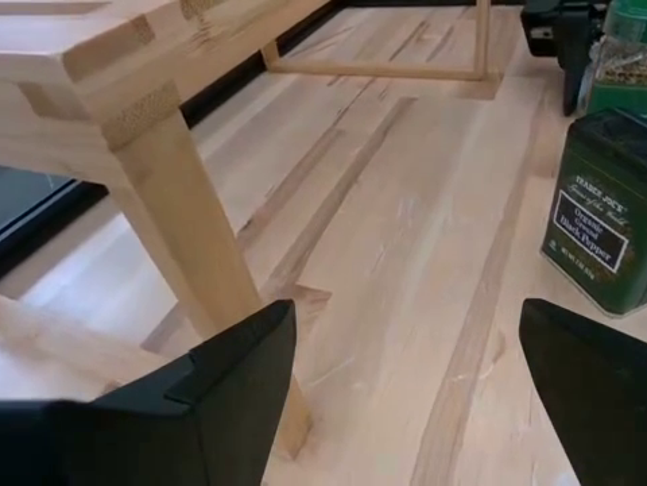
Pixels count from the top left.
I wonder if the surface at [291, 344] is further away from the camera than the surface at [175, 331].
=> No.
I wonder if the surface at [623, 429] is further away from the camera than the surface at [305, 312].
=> No.
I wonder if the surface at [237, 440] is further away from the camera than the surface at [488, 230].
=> No.
